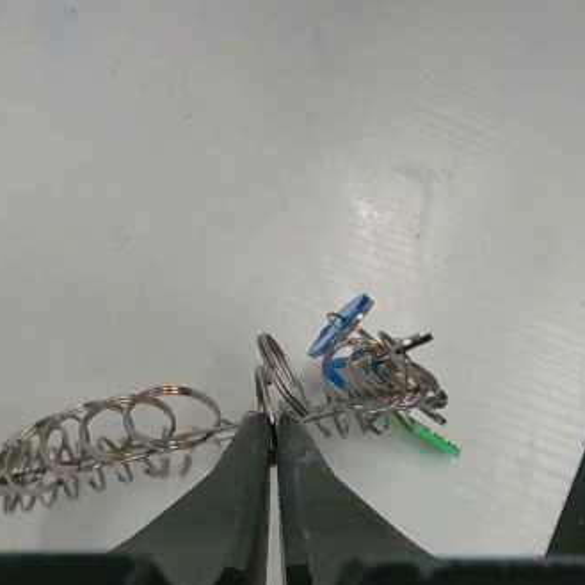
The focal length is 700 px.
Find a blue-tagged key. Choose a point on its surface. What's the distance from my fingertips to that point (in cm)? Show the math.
Where the fingertips would meet: pixel (273, 431), depth ≈ 14.9 cm
Blue-tagged key: pixel (342, 322), depth ≈ 31.1 cm
Ahead = object depth - fingertip depth = 31.1 - 14.9 = 16.2 cm
Right of the fingertips ≈ 2.9 cm
Down from the fingertips ≈ -3.0 cm
Total distance = √(ahead² + right² + down²) = √(16.2² + 2.9² + (-3.0)²) = 16.7 cm
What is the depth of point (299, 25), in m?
0.333
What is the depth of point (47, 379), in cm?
31.1
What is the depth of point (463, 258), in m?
0.317
